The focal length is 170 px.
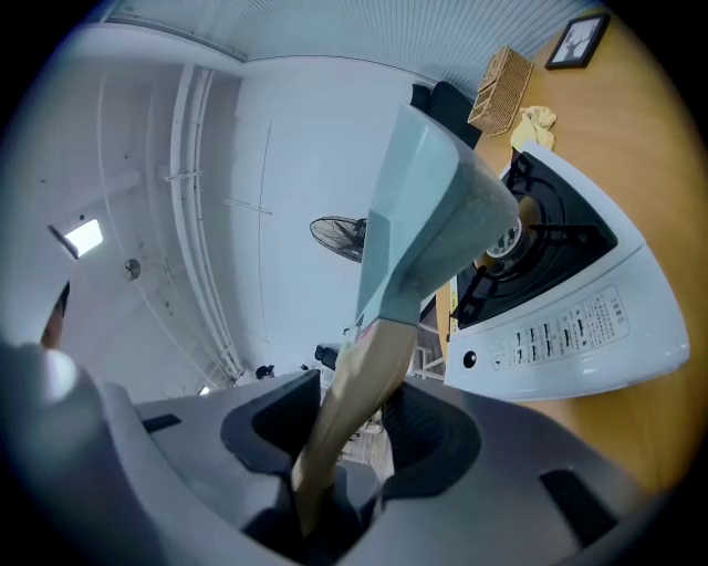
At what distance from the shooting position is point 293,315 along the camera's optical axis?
85.56 inches

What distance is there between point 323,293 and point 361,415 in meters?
1.824

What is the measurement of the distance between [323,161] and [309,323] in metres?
1.870

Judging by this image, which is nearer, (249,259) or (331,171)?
(331,171)

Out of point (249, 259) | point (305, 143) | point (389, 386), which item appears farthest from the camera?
point (249, 259)

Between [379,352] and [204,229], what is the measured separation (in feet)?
7.314

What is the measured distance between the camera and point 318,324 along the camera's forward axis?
216.5 cm

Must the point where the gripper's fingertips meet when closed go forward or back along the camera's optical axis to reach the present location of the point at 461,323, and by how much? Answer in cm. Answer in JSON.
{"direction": "forward", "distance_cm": 10.7}

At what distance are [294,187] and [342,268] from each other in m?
0.867

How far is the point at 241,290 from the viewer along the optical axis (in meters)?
2.136

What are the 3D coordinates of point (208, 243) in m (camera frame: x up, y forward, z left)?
(0.463, 1.516, 1.660)

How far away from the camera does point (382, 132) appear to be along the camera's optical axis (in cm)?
94.8

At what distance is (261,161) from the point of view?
120.8 cm

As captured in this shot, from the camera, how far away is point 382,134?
37.70 inches

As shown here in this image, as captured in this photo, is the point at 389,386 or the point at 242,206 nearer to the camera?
the point at 389,386

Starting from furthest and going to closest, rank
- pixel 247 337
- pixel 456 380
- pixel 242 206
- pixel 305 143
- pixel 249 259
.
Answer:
1. pixel 247 337
2. pixel 249 259
3. pixel 242 206
4. pixel 305 143
5. pixel 456 380

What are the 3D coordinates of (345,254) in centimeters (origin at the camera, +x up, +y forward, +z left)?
(25.4, 141.5, 7.8)

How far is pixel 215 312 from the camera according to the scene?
5.993ft

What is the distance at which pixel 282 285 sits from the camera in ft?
6.309

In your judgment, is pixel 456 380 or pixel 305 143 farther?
pixel 305 143

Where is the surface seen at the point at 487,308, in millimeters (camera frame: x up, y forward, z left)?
(-31, 178, -167)

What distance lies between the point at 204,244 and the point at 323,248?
130.1 cm

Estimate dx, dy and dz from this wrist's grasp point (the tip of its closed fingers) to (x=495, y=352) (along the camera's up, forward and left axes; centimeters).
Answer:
(-2.2, 4.0, -16.3)

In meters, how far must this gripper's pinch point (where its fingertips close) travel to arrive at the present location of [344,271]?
1.561

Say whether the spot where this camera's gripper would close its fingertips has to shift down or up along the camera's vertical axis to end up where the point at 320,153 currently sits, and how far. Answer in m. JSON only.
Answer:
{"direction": "up", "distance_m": 1.094}

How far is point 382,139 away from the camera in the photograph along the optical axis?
3.224 ft

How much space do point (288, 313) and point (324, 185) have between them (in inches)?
65.52
